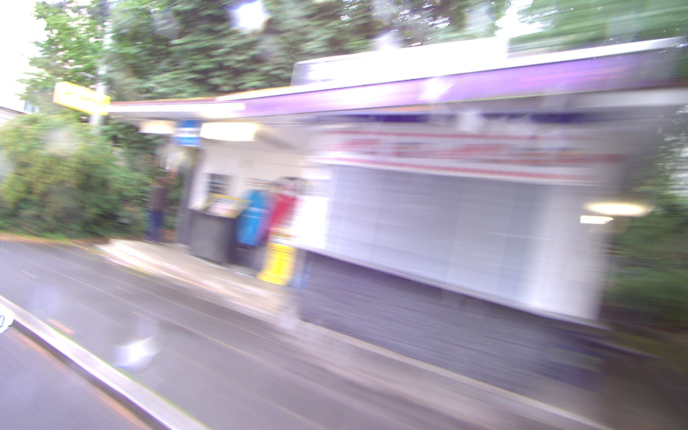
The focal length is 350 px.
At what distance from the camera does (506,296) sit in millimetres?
3724

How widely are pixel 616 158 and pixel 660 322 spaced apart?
5223 mm

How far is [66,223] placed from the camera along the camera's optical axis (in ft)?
31.0

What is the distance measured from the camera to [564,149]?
358cm

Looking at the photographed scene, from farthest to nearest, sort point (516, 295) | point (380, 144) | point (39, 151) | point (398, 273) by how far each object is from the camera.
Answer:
1. point (39, 151)
2. point (380, 144)
3. point (398, 273)
4. point (516, 295)

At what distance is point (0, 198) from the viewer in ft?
30.7

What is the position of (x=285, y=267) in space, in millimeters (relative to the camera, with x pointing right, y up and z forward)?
(-1283, -884, 7491)

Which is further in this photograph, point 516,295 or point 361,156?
point 361,156

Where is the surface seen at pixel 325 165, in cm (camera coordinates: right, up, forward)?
(-29, 85, 525)

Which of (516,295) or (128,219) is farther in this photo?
(128,219)

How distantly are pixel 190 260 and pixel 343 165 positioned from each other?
468 centimetres

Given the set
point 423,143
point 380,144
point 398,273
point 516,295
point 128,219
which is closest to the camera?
point 516,295

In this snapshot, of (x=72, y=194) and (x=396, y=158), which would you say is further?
(x=72, y=194)

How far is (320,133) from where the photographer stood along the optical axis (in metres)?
5.20

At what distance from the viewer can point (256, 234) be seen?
799cm

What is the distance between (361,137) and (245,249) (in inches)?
189

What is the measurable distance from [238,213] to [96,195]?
4718mm

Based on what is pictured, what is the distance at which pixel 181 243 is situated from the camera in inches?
389

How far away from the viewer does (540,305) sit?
3.54 m

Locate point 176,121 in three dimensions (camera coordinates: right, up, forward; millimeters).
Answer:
(-3509, 2060, 7346)

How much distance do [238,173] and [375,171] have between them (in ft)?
17.6

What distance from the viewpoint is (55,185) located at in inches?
336

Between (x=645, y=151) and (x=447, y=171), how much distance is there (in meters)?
1.87
